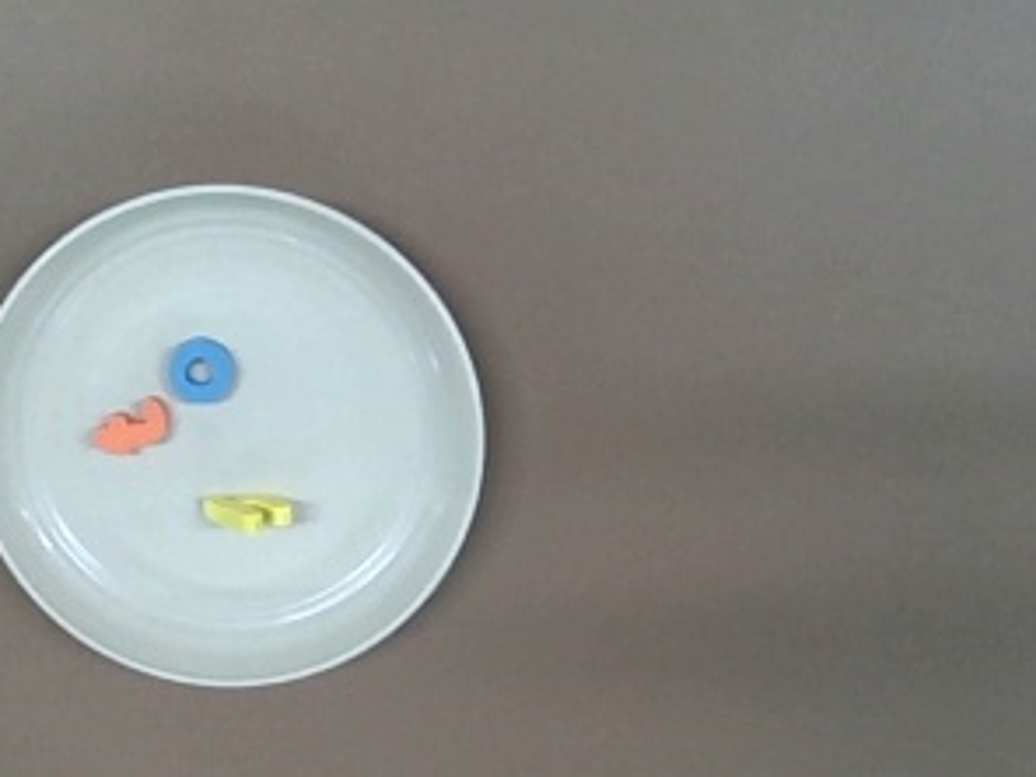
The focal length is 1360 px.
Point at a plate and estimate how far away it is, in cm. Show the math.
Pixel: (222, 397)
Opposite edges: (225, 187), (225, 684)
Size in the image = 684 − 187 = 497 px
Physical size ≈ 19.9 cm
Distance = focal length × physical size / size in the image = 1360 × 19.9 / 497 = 54.5 cm
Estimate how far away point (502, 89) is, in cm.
50.7
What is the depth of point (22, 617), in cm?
57.1
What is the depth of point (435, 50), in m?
0.50
